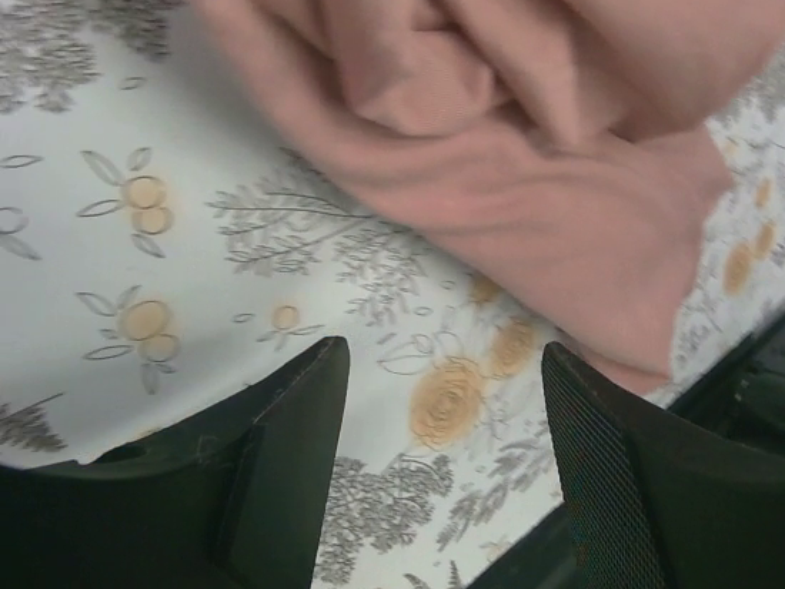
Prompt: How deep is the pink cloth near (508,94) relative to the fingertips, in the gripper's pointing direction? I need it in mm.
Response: Close to 77 millimetres.

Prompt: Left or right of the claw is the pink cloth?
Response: Right.

